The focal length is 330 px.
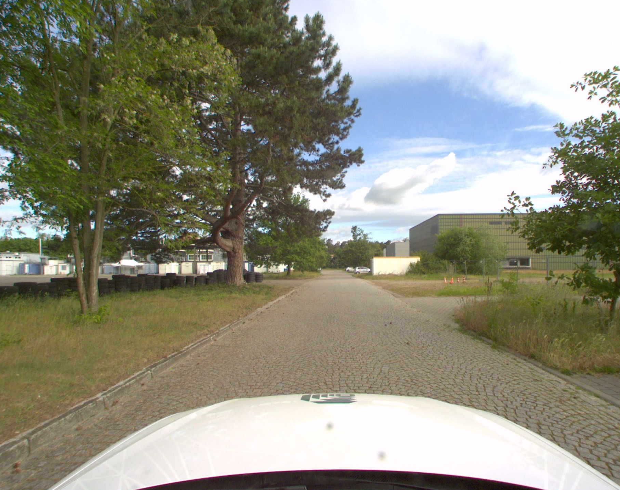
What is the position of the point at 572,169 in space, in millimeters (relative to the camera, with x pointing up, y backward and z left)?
(1601, -7086, -5678)

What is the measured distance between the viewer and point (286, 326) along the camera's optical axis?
8746 mm

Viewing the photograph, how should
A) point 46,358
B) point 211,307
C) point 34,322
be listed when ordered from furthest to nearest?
point 211,307 > point 34,322 > point 46,358

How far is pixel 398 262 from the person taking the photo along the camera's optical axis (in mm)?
43221

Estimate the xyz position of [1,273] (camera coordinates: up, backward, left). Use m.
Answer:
(-6.87, -81.61, 73.04)

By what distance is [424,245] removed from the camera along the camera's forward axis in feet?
217

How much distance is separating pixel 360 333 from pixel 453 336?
209 centimetres

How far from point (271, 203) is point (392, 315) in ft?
50.2

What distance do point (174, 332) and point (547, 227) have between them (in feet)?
26.7

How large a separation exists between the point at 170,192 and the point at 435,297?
43.1 feet

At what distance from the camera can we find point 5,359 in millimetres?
4731

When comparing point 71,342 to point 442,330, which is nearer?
point 71,342

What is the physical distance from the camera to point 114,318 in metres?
8.39

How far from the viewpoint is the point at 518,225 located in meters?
7.30

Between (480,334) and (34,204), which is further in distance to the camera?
(480,334)

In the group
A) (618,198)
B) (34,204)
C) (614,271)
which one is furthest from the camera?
(614,271)

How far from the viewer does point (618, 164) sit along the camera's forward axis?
19.4 feet

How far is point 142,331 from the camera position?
22.2 ft

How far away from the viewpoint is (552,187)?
23.8 feet

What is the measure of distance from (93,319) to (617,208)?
1084 centimetres

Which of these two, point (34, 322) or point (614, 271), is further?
point (34, 322)

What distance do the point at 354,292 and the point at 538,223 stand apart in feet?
42.5

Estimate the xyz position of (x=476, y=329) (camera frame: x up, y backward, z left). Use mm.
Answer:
(-2023, -7789, -4044)
